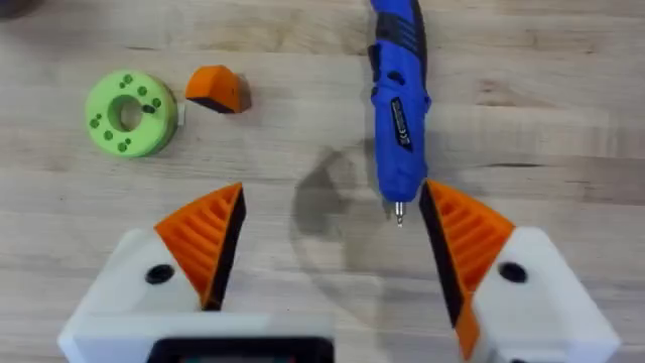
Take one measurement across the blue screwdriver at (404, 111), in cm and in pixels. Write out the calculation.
Real span: about 5.0 cm
Endpoints: (375, 114), (428, 110)
Span in pixels = sqrt((428 - 375)^2 + (114 - 110)^2) = 53 px
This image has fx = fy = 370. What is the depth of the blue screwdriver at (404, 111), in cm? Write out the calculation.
Distance from the camera = focal length * real span / span in pixels = 370 * 5.0 / 53 = 34.9 cm
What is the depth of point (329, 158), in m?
0.382
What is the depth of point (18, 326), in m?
0.407
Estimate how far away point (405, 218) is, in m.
0.379
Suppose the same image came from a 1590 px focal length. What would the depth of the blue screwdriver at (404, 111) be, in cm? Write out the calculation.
Distance from the camera = focal length * real span / span in pixels = 1590 * 5.0 / 53 = 150.0 cm
